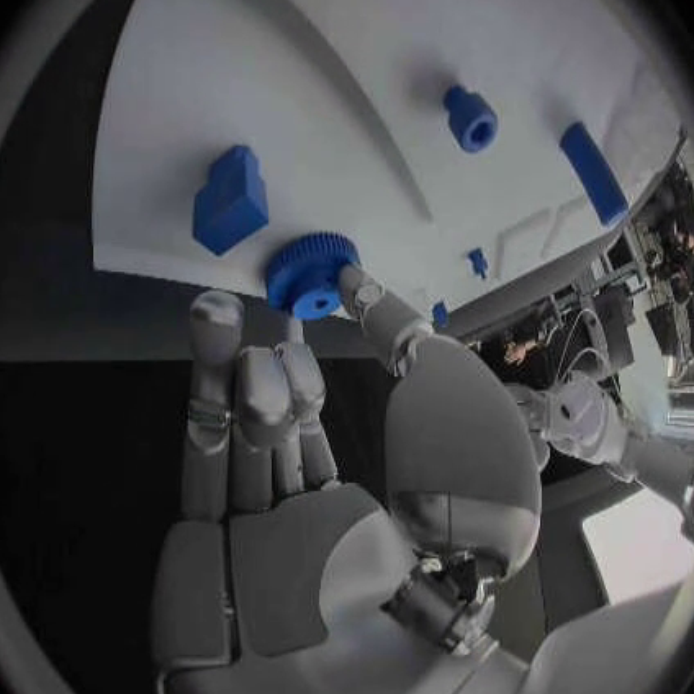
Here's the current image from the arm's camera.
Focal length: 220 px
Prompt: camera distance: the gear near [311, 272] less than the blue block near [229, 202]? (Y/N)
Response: N.

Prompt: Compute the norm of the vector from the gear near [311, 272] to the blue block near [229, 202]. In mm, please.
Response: Roughly 64 millimeters.

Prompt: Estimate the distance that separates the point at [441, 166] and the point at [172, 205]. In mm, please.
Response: Roughly 109 millimeters.

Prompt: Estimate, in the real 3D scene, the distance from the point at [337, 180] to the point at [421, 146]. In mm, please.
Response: Roughly 36 millimeters.

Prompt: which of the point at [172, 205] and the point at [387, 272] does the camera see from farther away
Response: The point at [387, 272].

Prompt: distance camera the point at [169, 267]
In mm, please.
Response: Roughly 89 millimeters.

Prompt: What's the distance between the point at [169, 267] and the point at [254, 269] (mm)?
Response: Roughly 48 millimeters.

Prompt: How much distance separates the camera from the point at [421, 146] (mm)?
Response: Roughly 66 millimeters.

